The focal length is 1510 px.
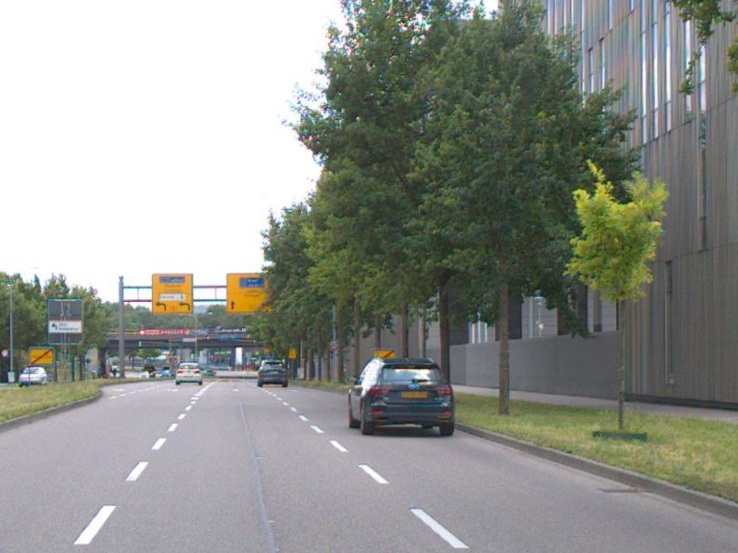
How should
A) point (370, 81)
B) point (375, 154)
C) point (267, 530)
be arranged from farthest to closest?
point (375, 154) > point (370, 81) > point (267, 530)

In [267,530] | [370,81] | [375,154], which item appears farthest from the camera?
[375,154]

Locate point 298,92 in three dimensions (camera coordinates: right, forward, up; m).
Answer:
(-2.06, 44.16, 5.08)

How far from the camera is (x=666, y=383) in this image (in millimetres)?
45983

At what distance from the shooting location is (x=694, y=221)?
43.4 meters

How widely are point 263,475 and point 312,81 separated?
25.0 metres

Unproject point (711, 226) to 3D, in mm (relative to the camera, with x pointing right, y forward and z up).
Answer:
(9237, 41932, 1276)

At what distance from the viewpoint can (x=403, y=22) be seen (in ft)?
151

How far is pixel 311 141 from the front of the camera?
43.3 meters

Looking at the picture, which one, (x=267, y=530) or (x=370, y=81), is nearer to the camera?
(x=267, y=530)

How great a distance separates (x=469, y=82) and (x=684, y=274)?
11718 millimetres

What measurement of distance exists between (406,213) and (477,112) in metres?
7.82

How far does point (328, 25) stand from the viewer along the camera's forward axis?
4204 centimetres

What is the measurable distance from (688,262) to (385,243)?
28.8ft

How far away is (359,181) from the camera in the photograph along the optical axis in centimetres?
4156

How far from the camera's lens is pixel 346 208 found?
145 feet

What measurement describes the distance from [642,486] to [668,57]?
30.0 m

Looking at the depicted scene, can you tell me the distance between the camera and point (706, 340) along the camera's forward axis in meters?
42.2

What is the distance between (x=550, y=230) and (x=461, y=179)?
2.37 metres

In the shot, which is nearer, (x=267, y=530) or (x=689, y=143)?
(x=267, y=530)

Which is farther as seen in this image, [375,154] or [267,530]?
[375,154]

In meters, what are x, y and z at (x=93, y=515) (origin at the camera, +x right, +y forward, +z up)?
(-2.53, 13.70, -2.09)

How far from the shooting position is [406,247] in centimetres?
4097
